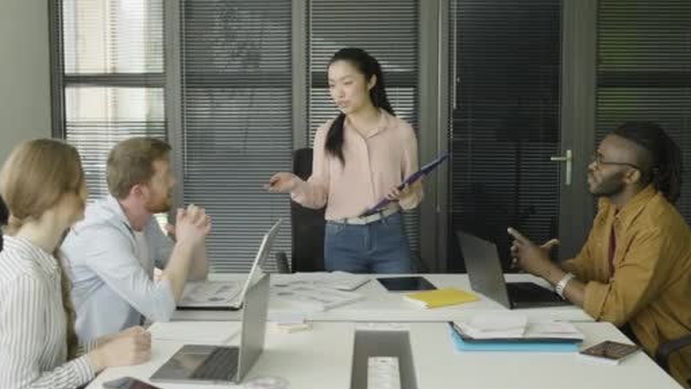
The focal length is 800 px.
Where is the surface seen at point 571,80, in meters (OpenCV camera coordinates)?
(1.26, -0.63, 4.48)

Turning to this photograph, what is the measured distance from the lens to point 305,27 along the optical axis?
14.8 feet

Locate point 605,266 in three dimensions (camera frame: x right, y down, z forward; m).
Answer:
(0.91, 0.25, 2.80)

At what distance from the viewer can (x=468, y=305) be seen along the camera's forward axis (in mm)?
2497

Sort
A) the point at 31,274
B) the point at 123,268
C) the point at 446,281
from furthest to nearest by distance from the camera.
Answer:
the point at 446,281 → the point at 123,268 → the point at 31,274

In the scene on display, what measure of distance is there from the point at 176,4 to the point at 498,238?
224 centimetres

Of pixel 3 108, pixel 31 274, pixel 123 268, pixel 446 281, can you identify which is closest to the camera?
pixel 31 274

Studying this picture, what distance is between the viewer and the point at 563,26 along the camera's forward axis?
4465 millimetres

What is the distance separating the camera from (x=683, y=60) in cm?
448

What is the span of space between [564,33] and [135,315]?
2990 millimetres

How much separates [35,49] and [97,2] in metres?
0.45

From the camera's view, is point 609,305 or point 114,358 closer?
point 114,358

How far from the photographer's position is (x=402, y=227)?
333 centimetres

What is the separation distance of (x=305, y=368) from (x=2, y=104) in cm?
282

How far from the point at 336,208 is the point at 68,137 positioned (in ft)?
7.03

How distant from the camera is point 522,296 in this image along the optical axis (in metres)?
2.59

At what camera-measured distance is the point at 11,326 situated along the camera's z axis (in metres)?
1.73

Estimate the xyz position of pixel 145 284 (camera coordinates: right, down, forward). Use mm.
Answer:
(-566, 254, 2277)

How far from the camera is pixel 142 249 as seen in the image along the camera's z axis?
2.57 metres

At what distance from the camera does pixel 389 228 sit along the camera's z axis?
10.7ft

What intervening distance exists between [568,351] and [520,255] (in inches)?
27.5

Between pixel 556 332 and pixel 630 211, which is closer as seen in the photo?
pixel 556 332

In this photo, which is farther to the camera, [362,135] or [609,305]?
[362,135]
